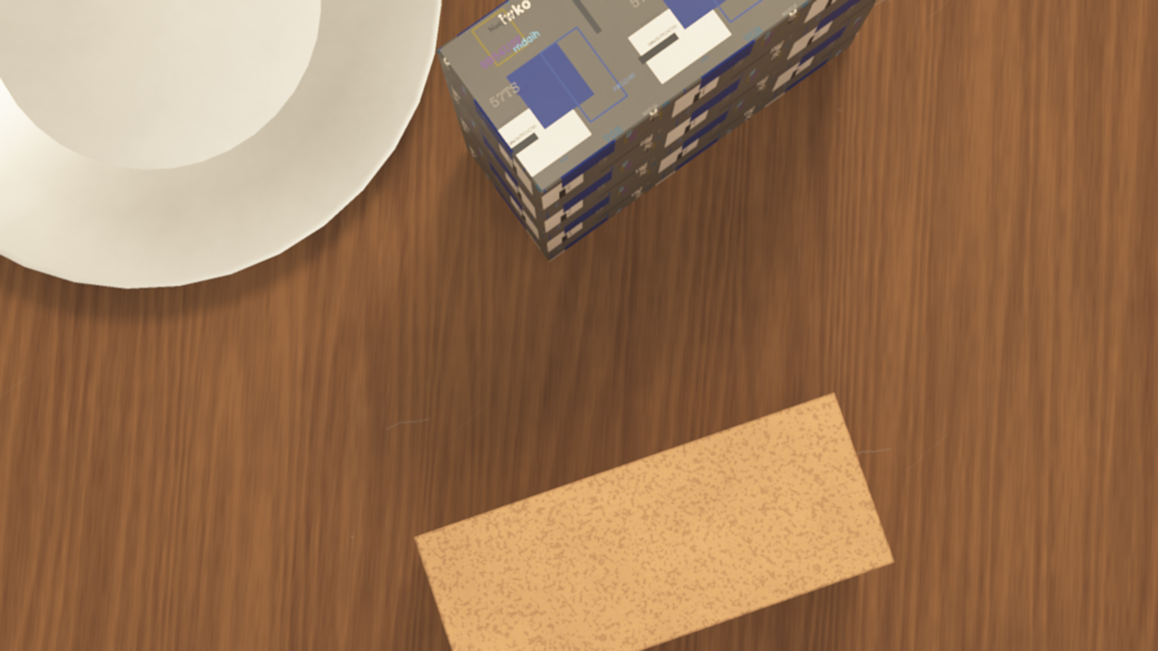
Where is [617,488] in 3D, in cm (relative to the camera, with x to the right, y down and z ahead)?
(1.6, 6.6, 80.6)

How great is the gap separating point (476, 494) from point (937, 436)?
21.1 cm

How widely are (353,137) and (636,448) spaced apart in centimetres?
19.1

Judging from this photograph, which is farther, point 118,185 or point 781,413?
point 118,185

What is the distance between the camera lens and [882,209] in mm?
915

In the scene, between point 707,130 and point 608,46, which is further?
point 707,130

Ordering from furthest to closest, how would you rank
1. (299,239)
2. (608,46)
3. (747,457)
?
(299,239)
(747,457)
(608,46)

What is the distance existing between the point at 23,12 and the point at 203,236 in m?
0.14

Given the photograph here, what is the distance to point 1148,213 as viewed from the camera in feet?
3.00

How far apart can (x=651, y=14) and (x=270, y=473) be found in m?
0.31

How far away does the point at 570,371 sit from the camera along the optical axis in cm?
90.8

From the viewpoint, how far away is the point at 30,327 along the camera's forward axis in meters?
0.91

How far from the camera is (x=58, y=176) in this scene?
90.8 centimetres

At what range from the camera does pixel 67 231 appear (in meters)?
0.90

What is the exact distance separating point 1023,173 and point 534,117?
298 millimetres

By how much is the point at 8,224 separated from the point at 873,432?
401 mm

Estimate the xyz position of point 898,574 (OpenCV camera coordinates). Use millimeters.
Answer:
(144, 113, 899)

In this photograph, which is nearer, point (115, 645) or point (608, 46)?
point (608, 46)

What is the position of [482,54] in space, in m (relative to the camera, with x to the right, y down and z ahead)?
(-0.035, -0.098, 0.718)

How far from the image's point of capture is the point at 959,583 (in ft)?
2.95

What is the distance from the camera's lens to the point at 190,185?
90.8cm

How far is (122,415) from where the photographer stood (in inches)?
35.66

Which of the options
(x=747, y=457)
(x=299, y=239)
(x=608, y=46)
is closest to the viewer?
(x=608, y=46)
